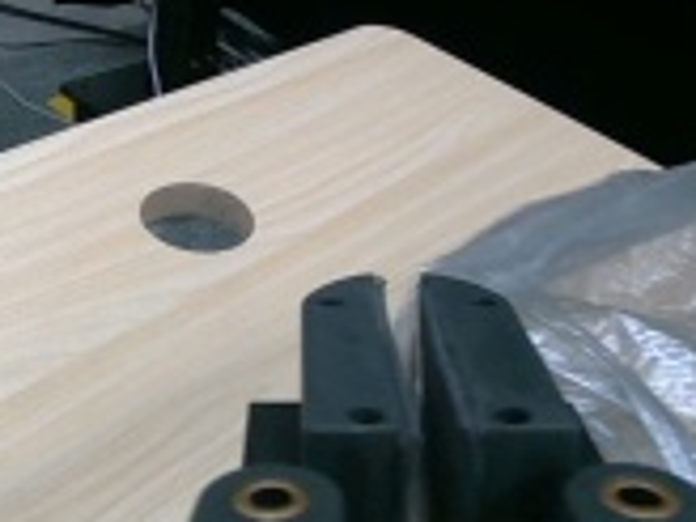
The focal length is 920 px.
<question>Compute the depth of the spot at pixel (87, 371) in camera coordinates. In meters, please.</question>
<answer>0.323 m</answer>
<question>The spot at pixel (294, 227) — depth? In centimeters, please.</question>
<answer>41.6 cm</answer>
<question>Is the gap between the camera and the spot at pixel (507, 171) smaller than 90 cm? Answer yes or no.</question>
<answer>Yes</answer>
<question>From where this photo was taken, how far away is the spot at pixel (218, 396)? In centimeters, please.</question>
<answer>32.7 cm</answer>
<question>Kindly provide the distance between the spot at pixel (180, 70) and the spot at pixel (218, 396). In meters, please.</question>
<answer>1.356 m</answer>
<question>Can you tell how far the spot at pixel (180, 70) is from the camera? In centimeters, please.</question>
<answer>160.6 cm</answer>
